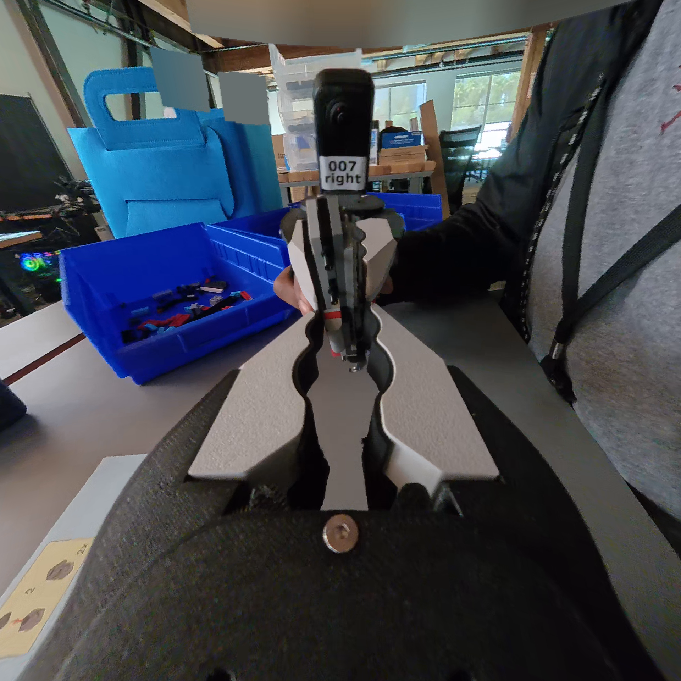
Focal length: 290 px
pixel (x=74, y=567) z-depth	16.8 cm
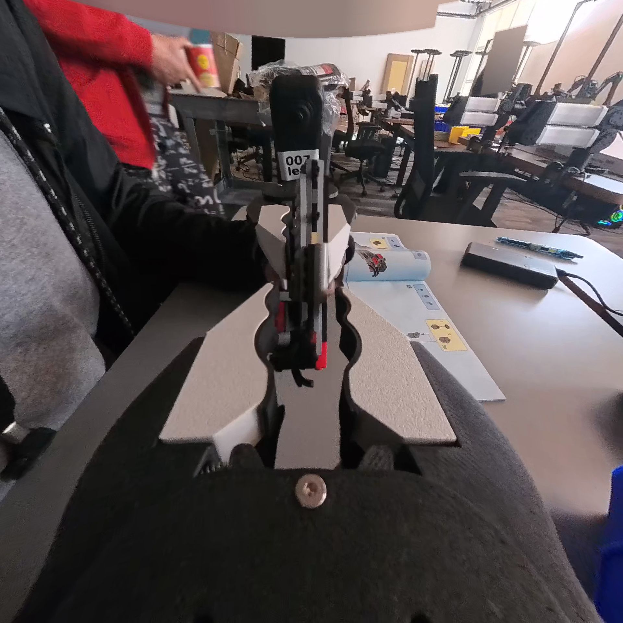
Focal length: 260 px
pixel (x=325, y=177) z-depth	14.8 cm
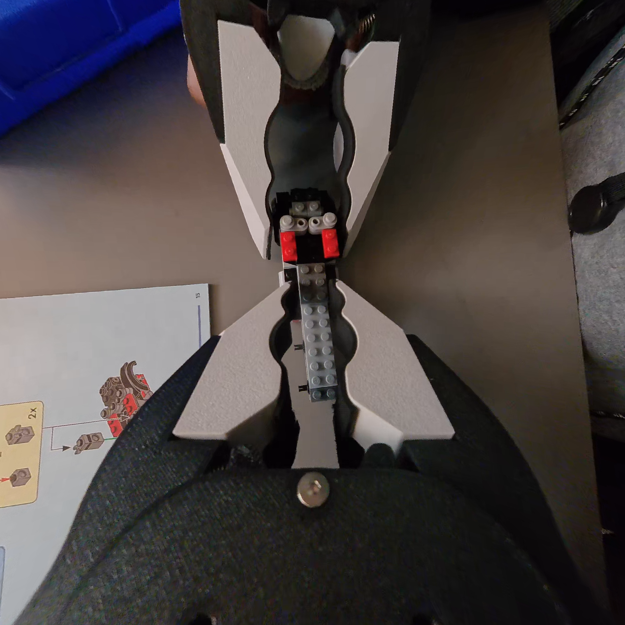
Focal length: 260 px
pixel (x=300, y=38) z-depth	12.3 cm
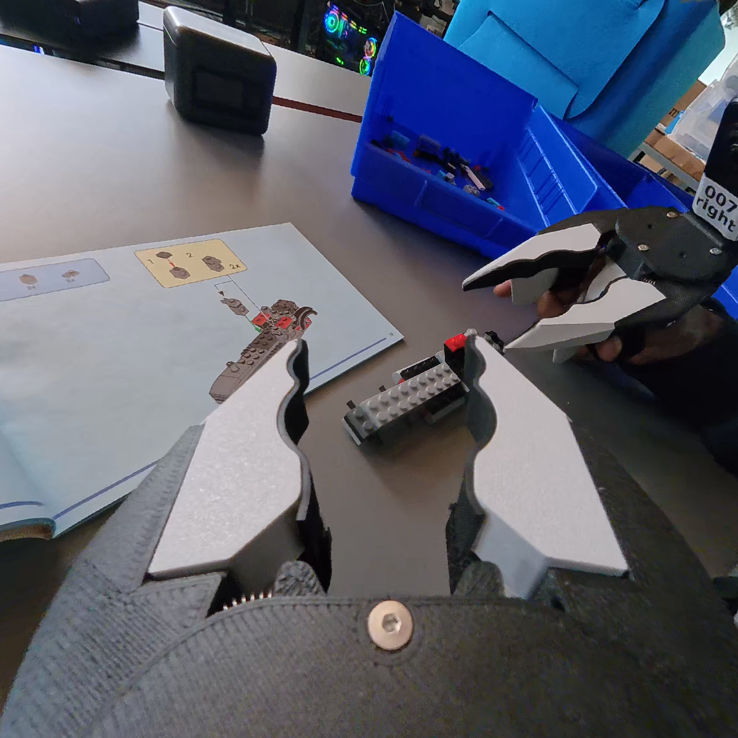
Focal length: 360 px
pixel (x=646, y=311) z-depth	21.0 cm
